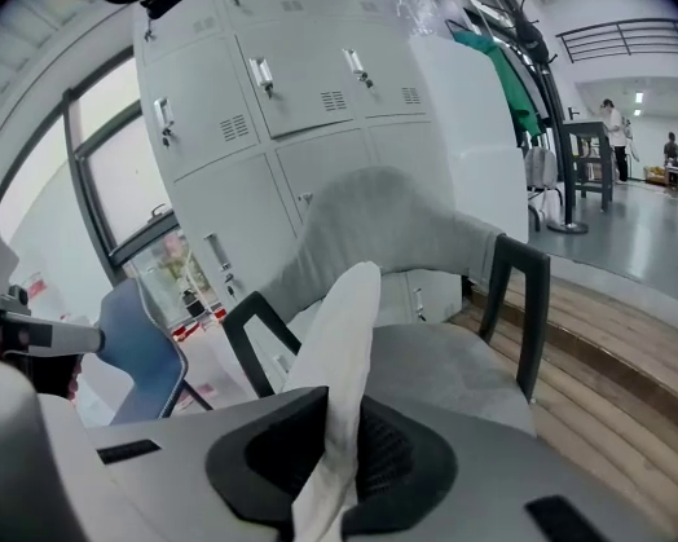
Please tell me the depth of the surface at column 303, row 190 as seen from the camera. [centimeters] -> 54.5 centimeters
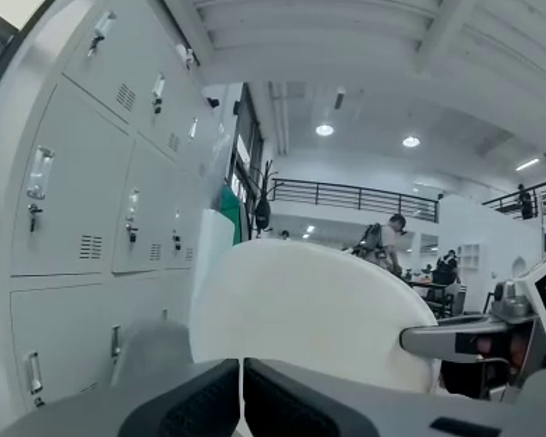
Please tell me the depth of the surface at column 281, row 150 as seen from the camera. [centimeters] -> 643.7 centimeters
